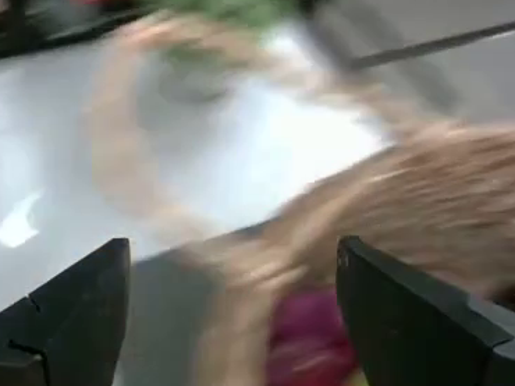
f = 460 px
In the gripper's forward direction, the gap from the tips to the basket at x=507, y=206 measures 13.6 cm.
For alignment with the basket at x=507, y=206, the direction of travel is right.
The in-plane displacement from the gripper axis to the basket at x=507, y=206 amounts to 15.9 cm to the right and 4.3 cm down.
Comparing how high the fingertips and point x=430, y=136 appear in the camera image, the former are lower.
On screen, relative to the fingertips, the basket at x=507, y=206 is higher.
